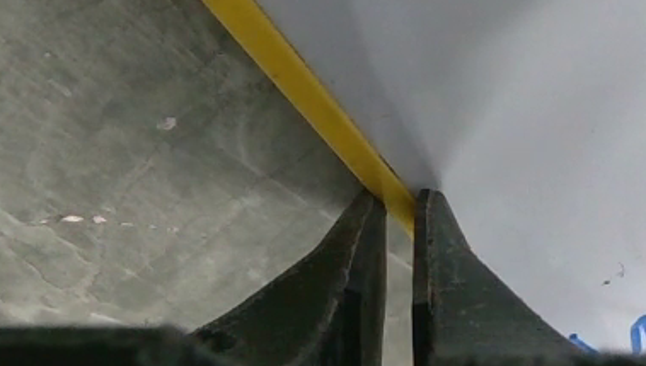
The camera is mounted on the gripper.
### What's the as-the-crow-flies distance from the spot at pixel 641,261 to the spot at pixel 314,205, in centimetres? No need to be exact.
around 9 cm

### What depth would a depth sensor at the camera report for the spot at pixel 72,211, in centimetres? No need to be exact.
around 14 cm

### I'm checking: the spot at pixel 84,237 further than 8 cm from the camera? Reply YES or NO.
YES

